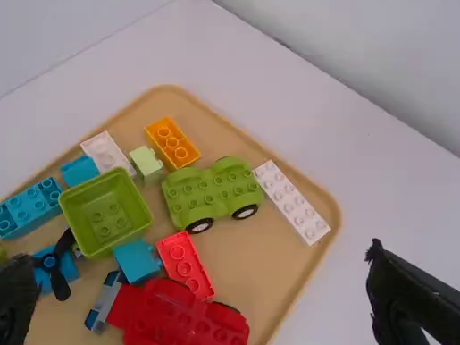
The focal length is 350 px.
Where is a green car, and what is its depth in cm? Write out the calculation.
Position in the image: (213, 191)
Opposite edges: (167, 207), (255, 180)
Span in the image = sqrt((255 - 167)**2 + (207 - 180)**2) = 92 px
Actual span ~ 9.5 cm
Depth = focal length * actual span / span in the image = 350 * 9.5 / 92 = 36.1 cm
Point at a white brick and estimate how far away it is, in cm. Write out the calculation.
Position in the image: (290, 203)
Opposite edges: (259, 166), (320, 238)
Span in the image = sqrt((320 - 259)**2 + (238 - 166)**2) = 94 px
Actual span ~ 9.6 cm
Depth = focal length * actual span / span in the image = 350 * 9.6 / 94 = 35.7 cm
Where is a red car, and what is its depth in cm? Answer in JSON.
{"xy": [183, 321], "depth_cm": 27.0}
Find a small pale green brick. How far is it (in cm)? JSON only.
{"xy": [146, 160], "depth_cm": 34.8}
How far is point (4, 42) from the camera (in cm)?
37.4
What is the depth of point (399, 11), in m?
0.411
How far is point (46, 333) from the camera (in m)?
0.283
